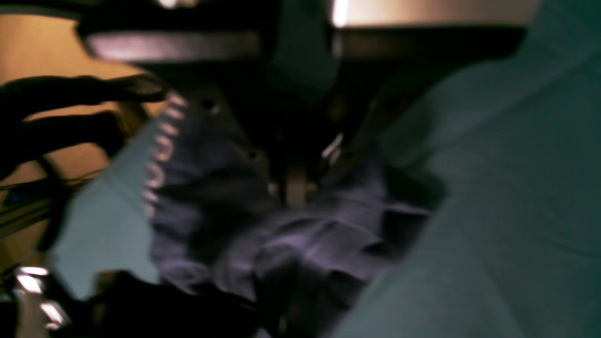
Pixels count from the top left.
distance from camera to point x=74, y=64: 118.0 centimeters
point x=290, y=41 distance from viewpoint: 21.1 centimeters
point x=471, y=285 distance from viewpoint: 23.2 centimeters
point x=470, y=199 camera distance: 21.5 centimeters
